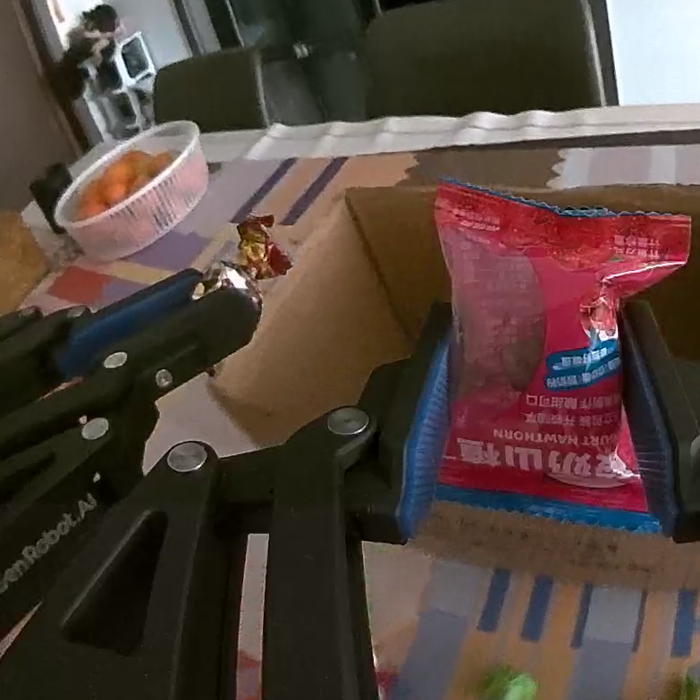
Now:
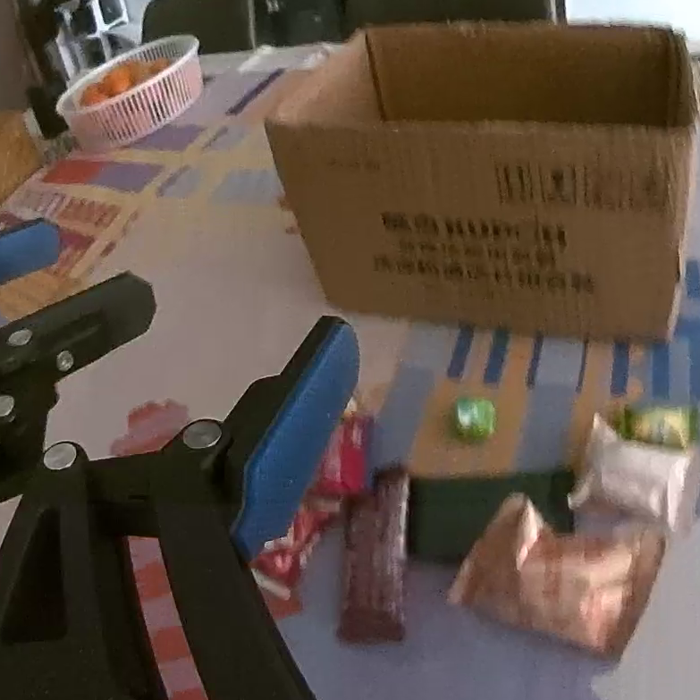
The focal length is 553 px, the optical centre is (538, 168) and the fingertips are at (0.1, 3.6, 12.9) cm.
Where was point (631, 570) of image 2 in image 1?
out of view
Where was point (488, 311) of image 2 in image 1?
[528, 552]
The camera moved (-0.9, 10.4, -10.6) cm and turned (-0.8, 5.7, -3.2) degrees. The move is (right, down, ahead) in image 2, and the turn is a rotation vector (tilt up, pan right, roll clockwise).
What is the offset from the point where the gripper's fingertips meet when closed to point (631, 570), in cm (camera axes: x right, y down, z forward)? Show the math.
Same point in image 1: out of view, so can't triangulate
Depth by eye ≈ 18.4 cm
Right of the camera ≈ 3.9 cm
Down from the camera ≈ 16.8 cm
From the fingertips = (right, down, depth) - fingertips = (3.9, 16.8, 18.4) - (0.1, 3.6, 12.9) = (3.8, 13.2, 5.5) cm
Between the fingers? no
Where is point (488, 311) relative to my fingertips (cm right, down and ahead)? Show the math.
Same point in image 1: (528, 552)
Lens distortion: too large to triangulate
Depth by eye ≈ 32.8 cm
Right of the camera ≈ -3.1 cm
Down from the camera ≈ 8.7 cm
From the fingertips = (right, down, depth) - fingertips = (-3.1, 8.7, 32.8) - (0.1, 3.6, 12.9) = (-3.2, 5.1, 19.9) cm
Between the fingers? no
